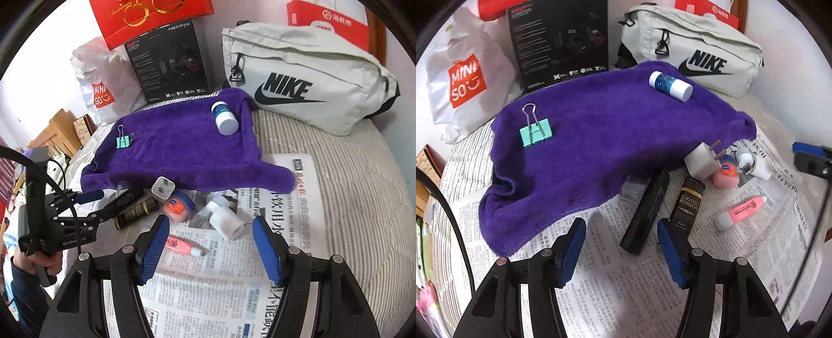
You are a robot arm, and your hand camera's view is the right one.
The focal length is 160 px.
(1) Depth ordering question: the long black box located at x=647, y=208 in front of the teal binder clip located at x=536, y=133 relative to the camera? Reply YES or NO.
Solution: YES
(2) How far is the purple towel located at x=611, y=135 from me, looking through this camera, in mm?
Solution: The purple towel located at x=611, y=135 is at a depth of 188 millimeters.
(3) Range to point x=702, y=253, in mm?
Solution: Point x=702, y=253 lies at roughly 70 millimeters from the camera.
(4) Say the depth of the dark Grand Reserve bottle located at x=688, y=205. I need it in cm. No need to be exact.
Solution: From the viewpoint of this photo, the dark Grand Reserve bottle located at x=688, y=205 is 13 centimeters away.
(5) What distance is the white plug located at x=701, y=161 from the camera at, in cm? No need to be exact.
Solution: Seen from the camera, the white plug located at x=701, y=161 lies at a depth of 14 centimeters.
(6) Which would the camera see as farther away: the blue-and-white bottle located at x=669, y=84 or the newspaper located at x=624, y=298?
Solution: From the camera's viewpoint, the farther of the blue-and-white bottle located at x=669, y=84 and the newspaper located at x=624, y=298 is the blue-and-white bottle.
